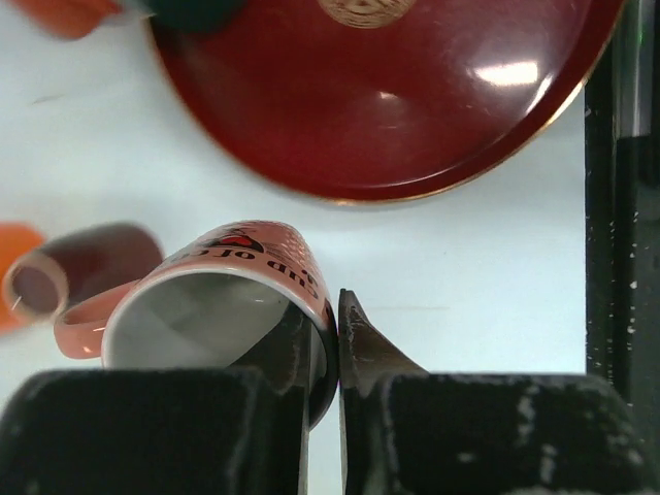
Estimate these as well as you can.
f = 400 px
The distance between the lens and the surface at (516, 25) is 25.6 cm.
The range from the camera to the surface at (340, 114) is 27.8 cm.
The depth of the surface at (171, 210) is 30.9 cm.
Taking the surface at (176, 269) as the reference, the surface at (560, 262) is farther away by 17.0 cm.
